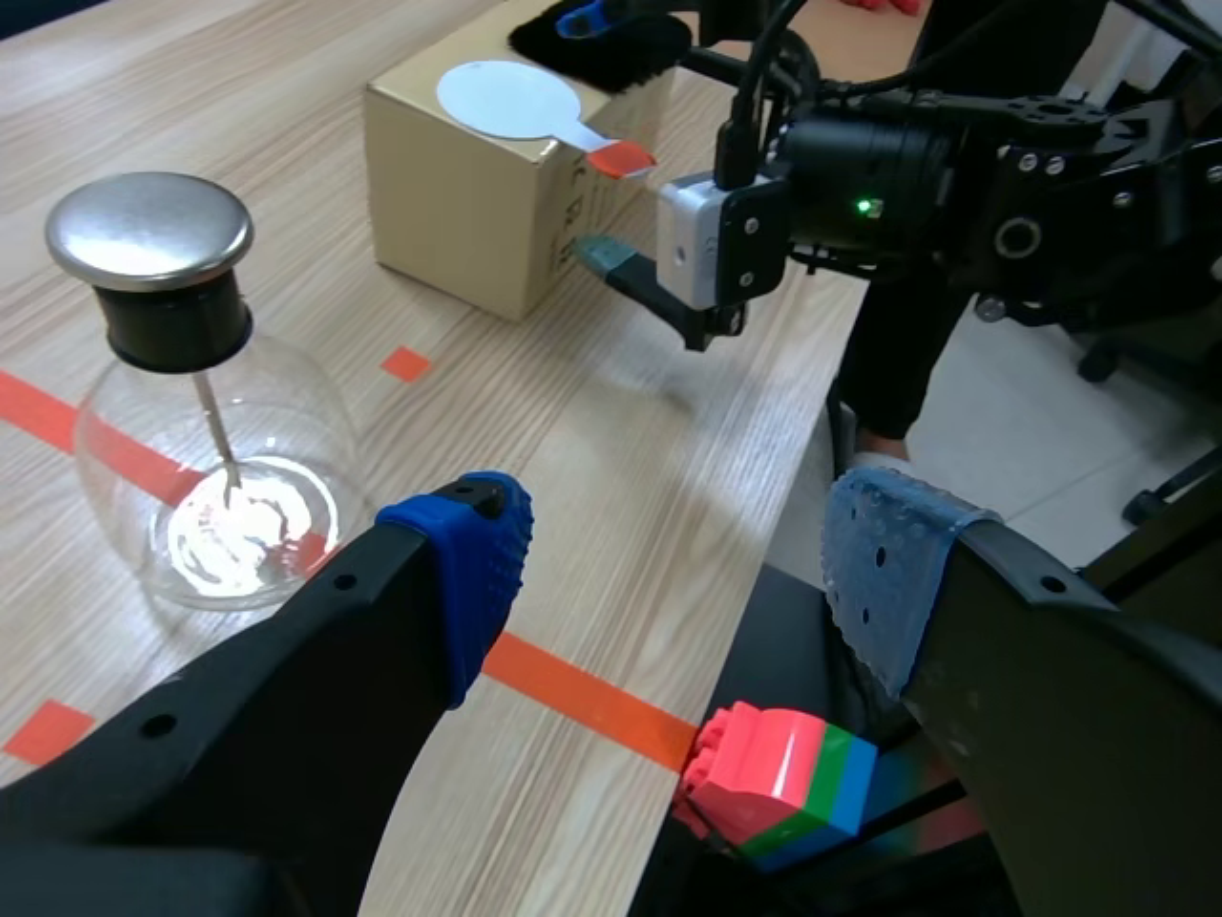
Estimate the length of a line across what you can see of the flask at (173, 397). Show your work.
Real size ~ 7.0 cm
Edge pixels: (74, 447), (281, 344)
Apparent size = sqrt((281 - 74)**2 + (447 - 344)**2) = 231 px
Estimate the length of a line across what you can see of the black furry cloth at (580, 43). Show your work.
Real size ~ 8.7 cm
Edge pixels: (513, 31), (677, 61)
Apparent size = sqrt((677 - 513)**2 + (61 - 31)**2) = 167 px
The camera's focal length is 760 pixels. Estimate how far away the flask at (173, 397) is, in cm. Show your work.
Distance from the camera = focal length * real size / apparent size = 760 * 7.0 / 231 = 23.0 cm
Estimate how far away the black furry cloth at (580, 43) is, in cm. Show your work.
Distance from the camera = focal length * real size / apparent size = 760 * 8.7 / 167 = 39.6 cm
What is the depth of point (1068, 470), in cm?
138.4
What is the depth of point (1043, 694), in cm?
8.7
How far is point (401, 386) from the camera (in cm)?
37.2
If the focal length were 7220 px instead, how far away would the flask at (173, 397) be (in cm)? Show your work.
Distance from the camera = focal length * real size / apparent size = 7220 * 7.0 / 231 = 218.8 cm
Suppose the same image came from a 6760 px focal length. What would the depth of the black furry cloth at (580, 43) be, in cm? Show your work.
Distance from the camera = focal length * real size / apparent size = 6760 * 8.7 / 167 = 352.2 cm
